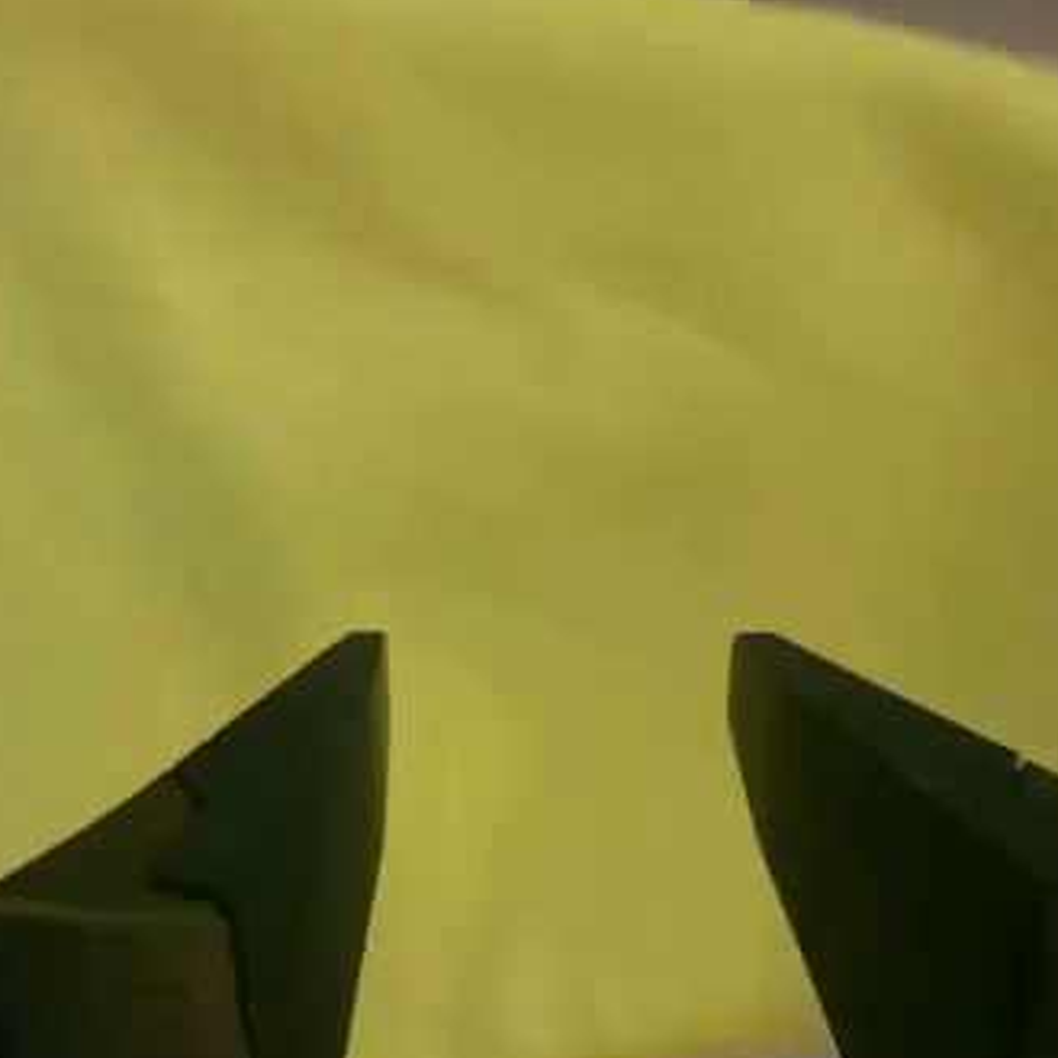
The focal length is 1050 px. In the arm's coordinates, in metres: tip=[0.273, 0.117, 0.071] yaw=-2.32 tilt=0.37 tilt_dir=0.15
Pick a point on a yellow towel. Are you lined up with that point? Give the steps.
Yellow towel: at (139, 303)
Going straight down, the gripper lands at: (683, 550)
Gap right in the picture ≈ -0.108 m
Gap up in the picture ≈ 0.046 m
Picture right, in the arm's axes = (cos(yaw), sin(yaw)) = (cos(-2.32), sin(-2.32)) = (-0.681, -0.732)
Picture up, in the arm's axes = (-sin(yaw), cos(yaw)) = (0.732, -0.681)
Move = gap right × picture right + gap up × picture up = -0.108 × (-0.681, -0.732) + 0.046 × (0.732, -0.681) = (0.107, 0.048) m
Goal = tip + move = (0.273, 0.117) + (0.107, 0.048) = (0.380, 0.165) m
Length of the move = √(0.107² + 0.048²) = 0.117 m
Lined up (within 0.02 m)? 0.117 ≥ 0.02, so no
